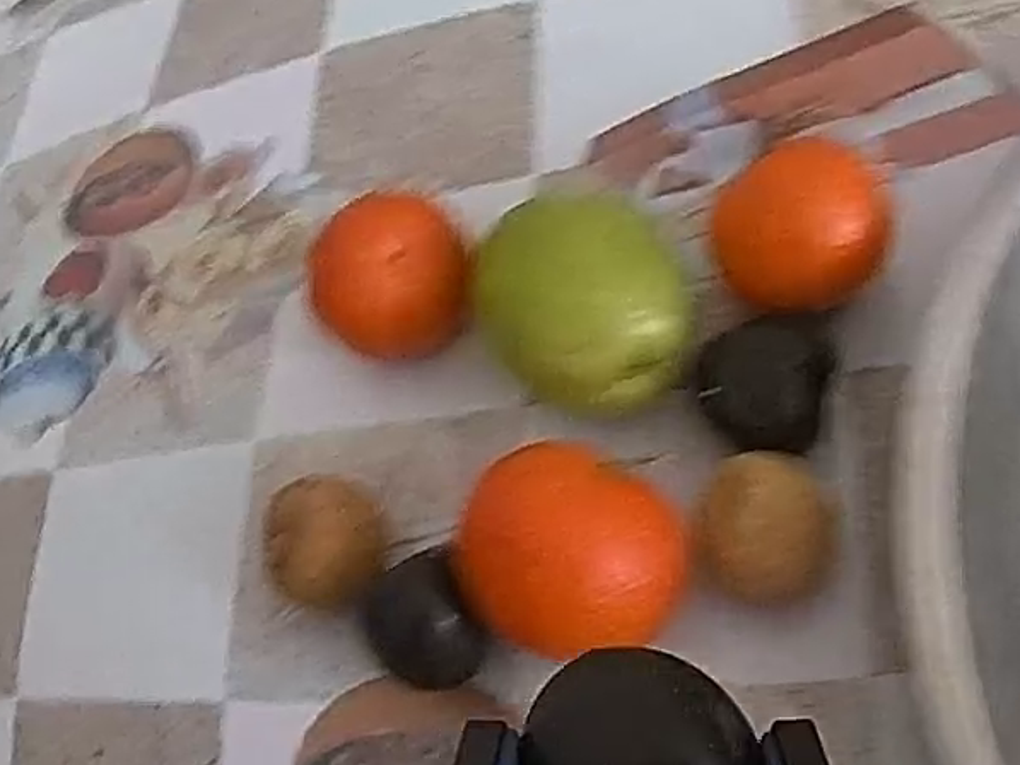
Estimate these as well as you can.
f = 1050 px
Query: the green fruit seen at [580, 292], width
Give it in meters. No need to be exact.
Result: around 0.04m
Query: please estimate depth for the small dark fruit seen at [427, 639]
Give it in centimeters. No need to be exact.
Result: around 18cm
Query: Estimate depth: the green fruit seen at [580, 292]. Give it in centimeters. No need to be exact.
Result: around 18cm
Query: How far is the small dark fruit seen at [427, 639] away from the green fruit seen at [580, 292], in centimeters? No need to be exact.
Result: around 7cm
